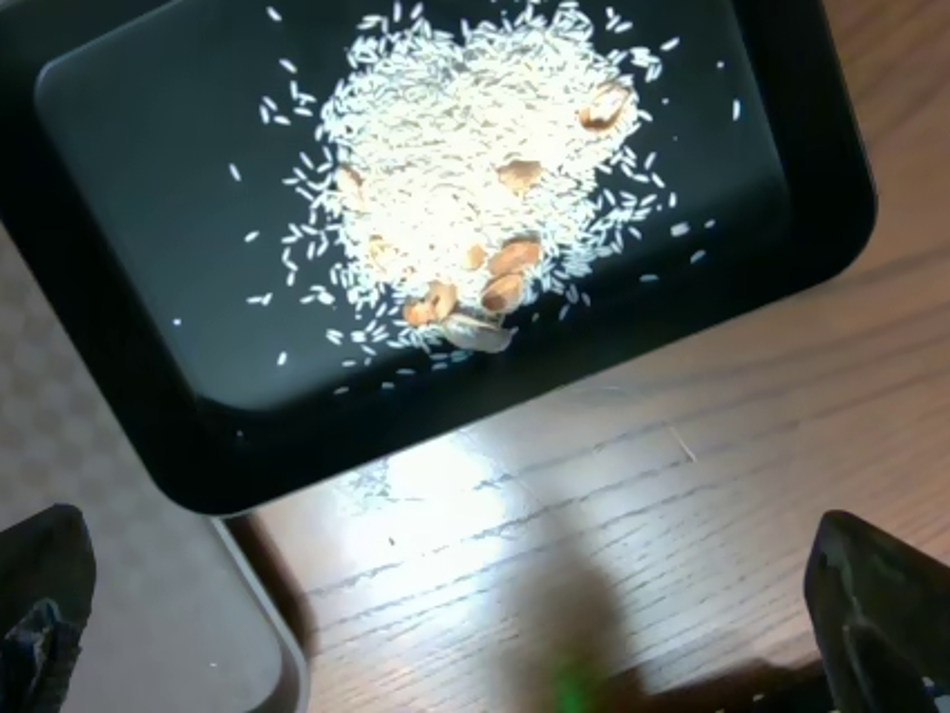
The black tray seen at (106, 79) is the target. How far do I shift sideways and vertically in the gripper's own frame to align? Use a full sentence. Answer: The in-plane displacement from the gripper axis to the black tray seen at (106, 79) amounts to 124 mm to the left and 37 mm up.
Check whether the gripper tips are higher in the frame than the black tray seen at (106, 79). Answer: No.
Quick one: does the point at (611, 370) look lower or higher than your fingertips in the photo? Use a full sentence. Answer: The point at (611, 370) is higher in the photo.
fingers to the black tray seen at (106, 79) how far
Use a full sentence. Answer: The black tray seen at (106, 79) lies roughly 240 mm from the fingertips.
